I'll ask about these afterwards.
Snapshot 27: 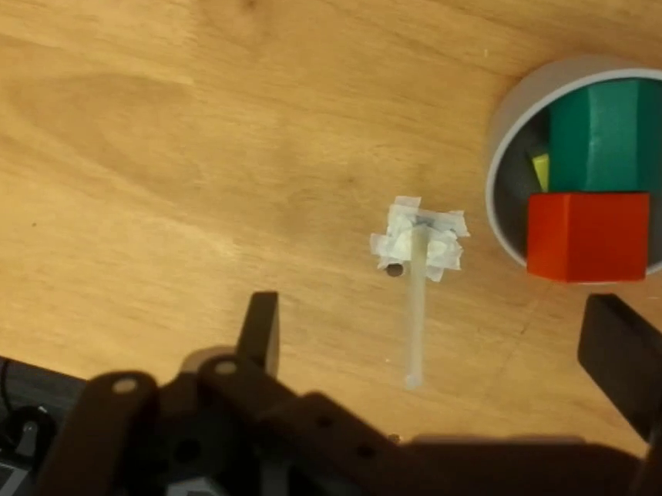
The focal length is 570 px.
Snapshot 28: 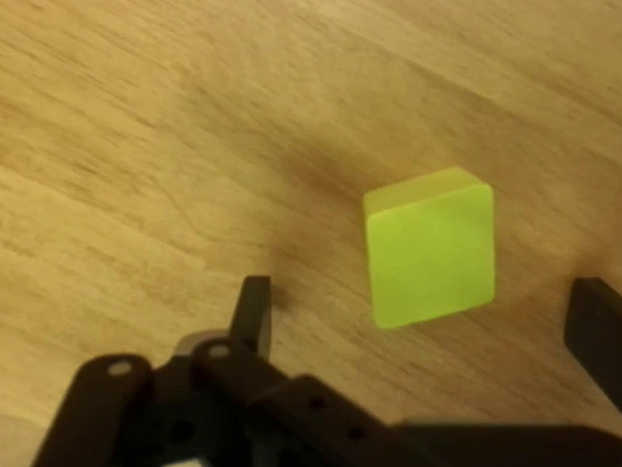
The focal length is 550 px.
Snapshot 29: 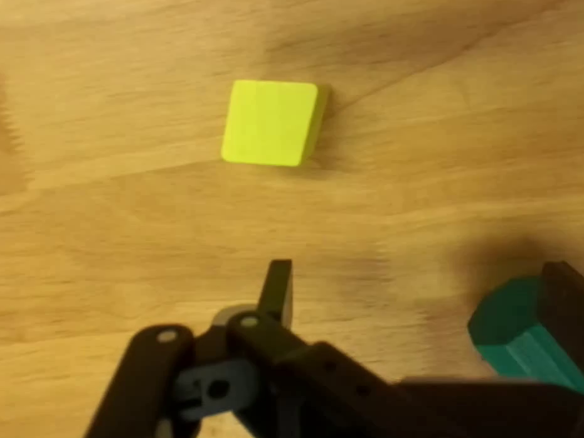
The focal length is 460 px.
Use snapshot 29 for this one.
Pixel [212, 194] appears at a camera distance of 8 in.
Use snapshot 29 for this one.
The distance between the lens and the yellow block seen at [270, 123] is 6 in.
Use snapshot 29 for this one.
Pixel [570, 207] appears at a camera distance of 7 in.
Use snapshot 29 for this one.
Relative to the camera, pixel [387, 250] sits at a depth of 8 in.
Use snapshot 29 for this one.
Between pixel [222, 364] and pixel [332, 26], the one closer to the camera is pixel [222, 364].
